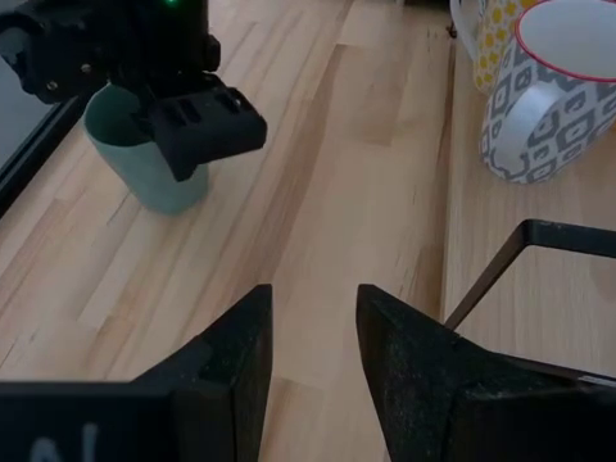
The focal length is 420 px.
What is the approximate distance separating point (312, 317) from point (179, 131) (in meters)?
0.184

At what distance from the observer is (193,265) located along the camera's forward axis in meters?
0.351

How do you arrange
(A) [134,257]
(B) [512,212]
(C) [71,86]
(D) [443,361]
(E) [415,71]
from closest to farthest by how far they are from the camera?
1. (D) [443,361]
2. (C) [71,86]
3. (B) [512,212]
4. (A) [134,257]
5. (E) [415,71]

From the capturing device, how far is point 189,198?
0.369m

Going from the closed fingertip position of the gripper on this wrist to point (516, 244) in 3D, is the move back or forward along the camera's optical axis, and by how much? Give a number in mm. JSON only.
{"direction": "forward", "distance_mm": 50}

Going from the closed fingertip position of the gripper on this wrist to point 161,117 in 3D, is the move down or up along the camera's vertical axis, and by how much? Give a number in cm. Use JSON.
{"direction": "up", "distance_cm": 7.7}

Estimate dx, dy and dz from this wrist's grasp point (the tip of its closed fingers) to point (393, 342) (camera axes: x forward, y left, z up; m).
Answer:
(-0.028, -0.013, -0.002)

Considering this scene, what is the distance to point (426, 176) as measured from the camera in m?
0.397

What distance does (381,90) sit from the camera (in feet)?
1.516

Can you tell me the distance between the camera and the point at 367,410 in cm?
28.9

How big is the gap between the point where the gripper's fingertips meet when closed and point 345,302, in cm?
22.6

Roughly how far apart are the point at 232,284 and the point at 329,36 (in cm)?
34.6

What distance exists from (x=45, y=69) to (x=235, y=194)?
0.667ft

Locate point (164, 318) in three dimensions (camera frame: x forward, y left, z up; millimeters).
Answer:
(325, 115, -70)

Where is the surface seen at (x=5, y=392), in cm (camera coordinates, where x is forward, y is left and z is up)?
(3.3, 2.6, -1.4)

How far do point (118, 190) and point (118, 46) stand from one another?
0.205 m

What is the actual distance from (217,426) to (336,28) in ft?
1.812

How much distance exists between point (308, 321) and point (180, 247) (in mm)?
131

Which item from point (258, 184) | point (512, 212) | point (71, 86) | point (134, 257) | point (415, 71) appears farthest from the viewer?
point (415, 71)

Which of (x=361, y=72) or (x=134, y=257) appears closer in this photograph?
(x=134, y=257)

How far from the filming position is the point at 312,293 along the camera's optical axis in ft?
1.100

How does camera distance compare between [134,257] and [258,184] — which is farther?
[258,184]

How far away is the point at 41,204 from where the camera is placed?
1.273 feet

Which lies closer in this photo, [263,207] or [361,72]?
[263,207]

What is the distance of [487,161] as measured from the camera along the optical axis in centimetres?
34.1

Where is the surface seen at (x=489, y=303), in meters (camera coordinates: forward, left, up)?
(0.282, -0.120, -0.048)

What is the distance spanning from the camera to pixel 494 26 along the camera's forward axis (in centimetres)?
34.2
